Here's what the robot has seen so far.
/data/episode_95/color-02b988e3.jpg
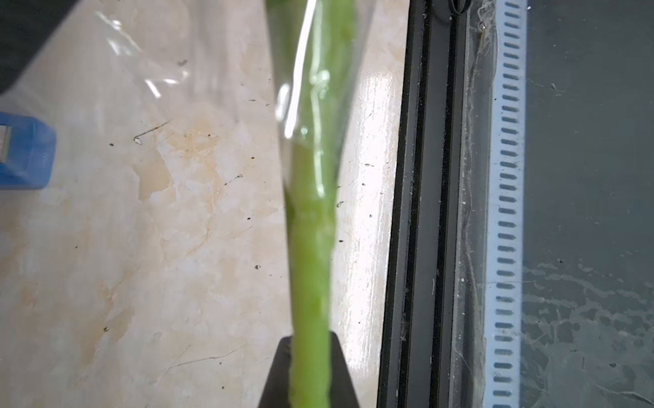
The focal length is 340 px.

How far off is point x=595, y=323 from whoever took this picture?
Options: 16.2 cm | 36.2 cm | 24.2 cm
36.2 cm
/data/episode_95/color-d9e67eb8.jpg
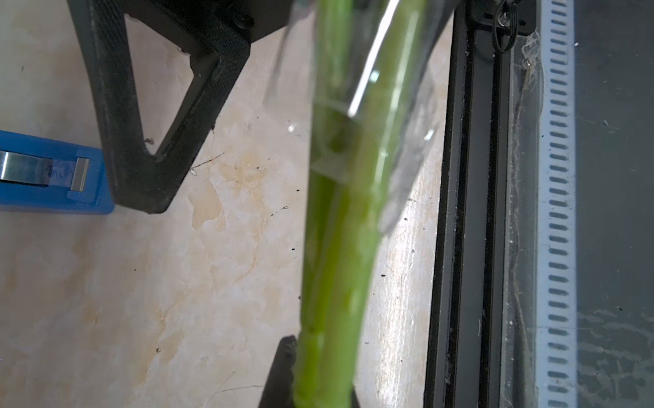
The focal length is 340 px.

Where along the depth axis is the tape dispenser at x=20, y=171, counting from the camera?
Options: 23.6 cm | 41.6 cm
23.6 cm
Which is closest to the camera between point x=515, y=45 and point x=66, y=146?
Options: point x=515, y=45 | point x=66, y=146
point x=66, y=146
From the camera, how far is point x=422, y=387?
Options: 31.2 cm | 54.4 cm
31.2 cm
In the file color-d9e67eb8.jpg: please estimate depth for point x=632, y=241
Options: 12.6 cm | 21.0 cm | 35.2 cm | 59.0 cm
35.2 cm
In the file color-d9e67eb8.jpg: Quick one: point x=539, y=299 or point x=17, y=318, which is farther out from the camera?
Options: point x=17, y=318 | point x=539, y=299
point x=539, y=299
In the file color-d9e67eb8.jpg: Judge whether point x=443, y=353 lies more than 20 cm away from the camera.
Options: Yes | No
Yes
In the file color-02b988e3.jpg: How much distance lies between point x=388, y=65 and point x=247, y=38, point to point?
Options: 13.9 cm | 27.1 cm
13.9 cm
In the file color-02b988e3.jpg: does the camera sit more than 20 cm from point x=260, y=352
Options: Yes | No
Yes
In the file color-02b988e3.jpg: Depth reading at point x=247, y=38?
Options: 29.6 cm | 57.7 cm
29.6 cm
